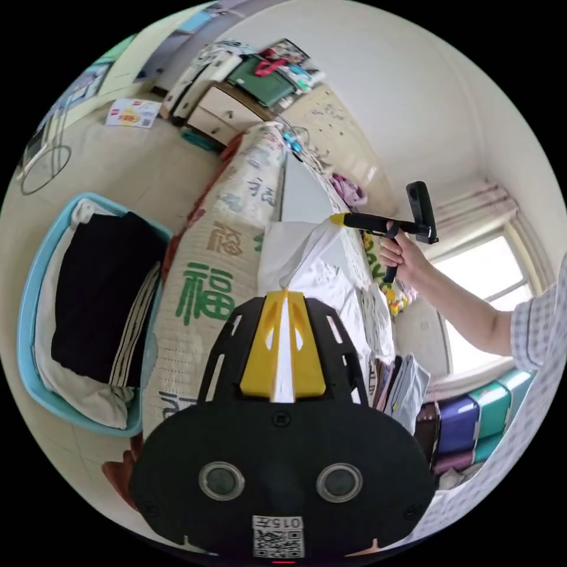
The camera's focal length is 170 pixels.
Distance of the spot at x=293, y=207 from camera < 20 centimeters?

No.

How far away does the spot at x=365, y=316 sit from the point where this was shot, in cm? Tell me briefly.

Its depth is about 64.7 centimeters.

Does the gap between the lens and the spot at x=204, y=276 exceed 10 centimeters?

Yes.

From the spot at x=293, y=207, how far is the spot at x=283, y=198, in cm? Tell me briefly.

~4.2 centimeters

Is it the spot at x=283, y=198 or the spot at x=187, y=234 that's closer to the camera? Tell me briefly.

the spot at x=187, y=234

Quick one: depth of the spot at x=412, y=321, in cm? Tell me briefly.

131.6 centimeters.

